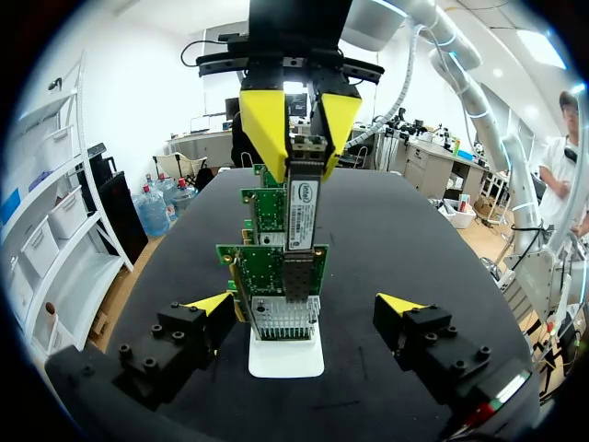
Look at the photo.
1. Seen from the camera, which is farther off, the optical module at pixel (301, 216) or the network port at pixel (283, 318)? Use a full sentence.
Ranking the optical module at pixel (301, 216) and the network port at pixel (283, 318) by depth, the farther comes out as the network port.
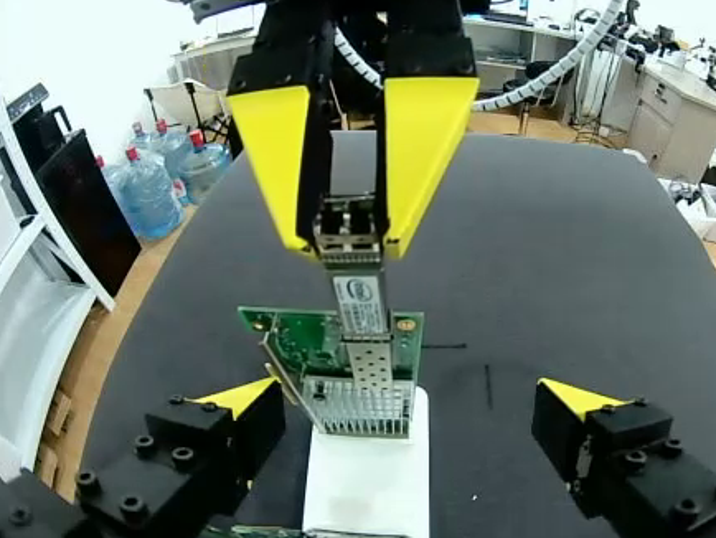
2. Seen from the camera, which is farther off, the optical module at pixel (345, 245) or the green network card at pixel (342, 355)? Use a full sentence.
Ranking the optical module at pixel (345, 245) and the green network card at pixel (342, 355) by depth, the farther comes out as the green network card.
